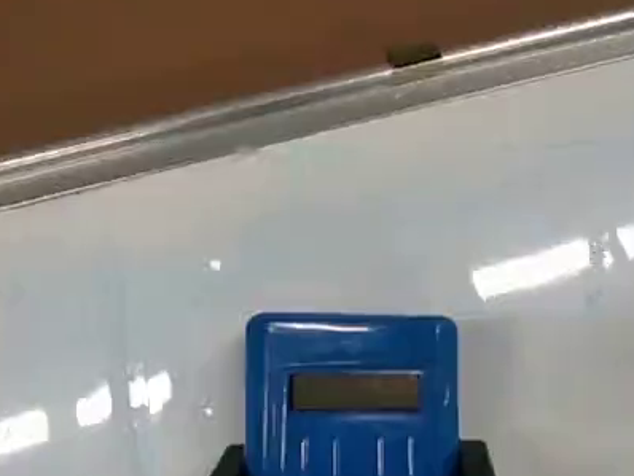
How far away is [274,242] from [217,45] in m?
0.077

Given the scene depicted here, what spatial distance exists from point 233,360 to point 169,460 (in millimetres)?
32

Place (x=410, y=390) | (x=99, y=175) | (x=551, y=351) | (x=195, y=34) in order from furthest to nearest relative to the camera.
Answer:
(x=195, y=34), (x=99, y=175), (x=551, y=351), (x=410, y=390)

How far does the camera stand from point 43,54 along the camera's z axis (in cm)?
22.6

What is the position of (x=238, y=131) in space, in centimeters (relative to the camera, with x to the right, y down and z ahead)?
(-2.4, -3.3, 19.9)

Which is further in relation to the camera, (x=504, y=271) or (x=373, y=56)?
(x=373, y=56)

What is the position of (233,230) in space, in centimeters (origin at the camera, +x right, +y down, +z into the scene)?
(-2.5, -0.2, 19.3)

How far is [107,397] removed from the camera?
0.604 feet

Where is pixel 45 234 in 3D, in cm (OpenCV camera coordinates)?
(-8.2, -0.1, 19.9)

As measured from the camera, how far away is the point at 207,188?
197 millimetres

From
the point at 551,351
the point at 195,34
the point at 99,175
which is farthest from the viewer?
the point at 195,34

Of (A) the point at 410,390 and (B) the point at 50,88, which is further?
(B) the point at 50,88

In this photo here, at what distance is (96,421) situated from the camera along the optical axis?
7.19 inches

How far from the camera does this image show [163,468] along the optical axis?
178mm

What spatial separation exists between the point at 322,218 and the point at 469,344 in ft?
0.191

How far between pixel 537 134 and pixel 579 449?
97 mm

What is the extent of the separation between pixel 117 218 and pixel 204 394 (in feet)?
0.198

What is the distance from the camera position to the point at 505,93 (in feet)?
0.638

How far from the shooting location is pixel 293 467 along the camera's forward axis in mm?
137

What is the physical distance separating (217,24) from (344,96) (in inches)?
2.29

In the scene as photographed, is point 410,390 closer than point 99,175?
Yes

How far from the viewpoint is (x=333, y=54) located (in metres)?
0.214

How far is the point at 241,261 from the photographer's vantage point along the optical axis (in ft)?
0.625
